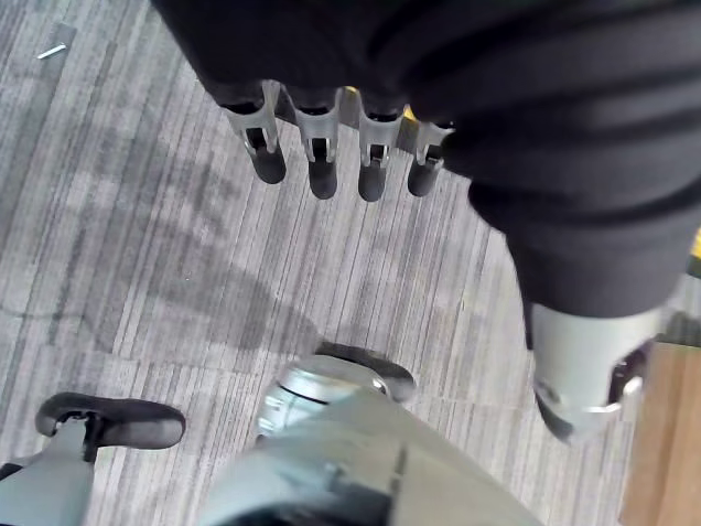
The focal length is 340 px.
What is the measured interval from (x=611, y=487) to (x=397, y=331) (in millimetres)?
742

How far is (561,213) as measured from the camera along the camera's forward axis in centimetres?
5.5

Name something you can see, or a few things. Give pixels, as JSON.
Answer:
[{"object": "grey floor", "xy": [164, 274]}]

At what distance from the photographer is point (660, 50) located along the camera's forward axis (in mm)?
49

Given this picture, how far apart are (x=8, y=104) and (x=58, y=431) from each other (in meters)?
0.503

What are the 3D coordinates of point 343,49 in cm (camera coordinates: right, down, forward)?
(-0.1, -3.8, 6.5)

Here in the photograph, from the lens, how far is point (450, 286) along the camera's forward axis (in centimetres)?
68.4

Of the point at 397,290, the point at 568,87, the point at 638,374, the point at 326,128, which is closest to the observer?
the point at 568,87

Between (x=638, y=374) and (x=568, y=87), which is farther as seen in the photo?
(x=638, y=374)

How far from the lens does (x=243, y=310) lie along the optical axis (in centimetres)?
58.3

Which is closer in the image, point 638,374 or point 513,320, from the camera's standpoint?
point 638,374

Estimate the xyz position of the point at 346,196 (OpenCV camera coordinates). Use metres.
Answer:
(-0.007, -0.120, 0.637)

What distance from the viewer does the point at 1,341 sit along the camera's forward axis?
1.616 ft

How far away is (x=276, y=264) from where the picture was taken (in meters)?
0.603

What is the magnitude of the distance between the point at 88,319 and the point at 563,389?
63.4 centimetres

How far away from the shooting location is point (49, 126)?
1.840ft

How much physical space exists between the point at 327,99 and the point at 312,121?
2.6 centimetres

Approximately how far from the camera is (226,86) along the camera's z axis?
0.308 ft
